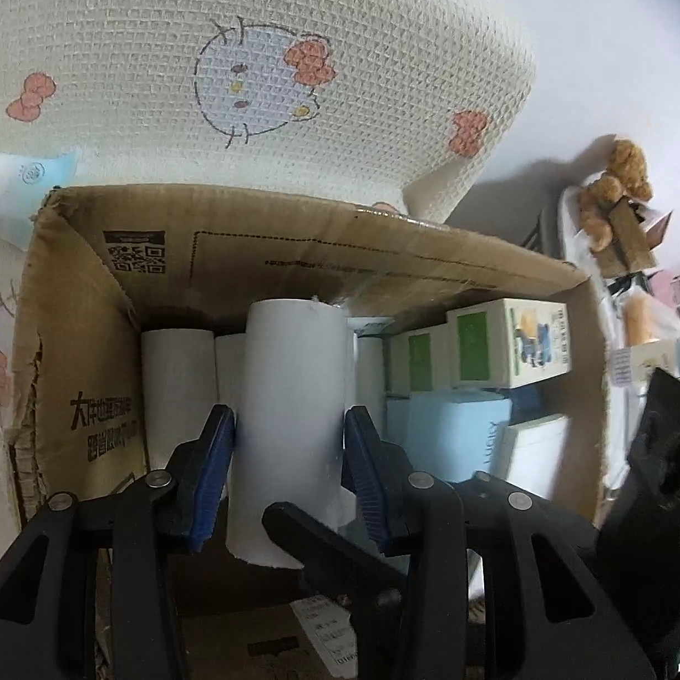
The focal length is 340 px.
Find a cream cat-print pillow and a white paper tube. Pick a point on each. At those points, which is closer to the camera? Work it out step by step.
Cream cat-print pillow: at (211, 70), depth: about 19.8 cm
White paper tube: at (295, 420), depth: about 10.7 cm
Compare the depths: 10.7 < 19.8
Closer: white paper tube
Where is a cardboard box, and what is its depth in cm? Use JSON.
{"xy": [79, 358], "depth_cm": 9.7}
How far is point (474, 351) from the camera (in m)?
0.181
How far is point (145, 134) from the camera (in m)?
0.249
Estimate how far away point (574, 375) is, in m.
0.182
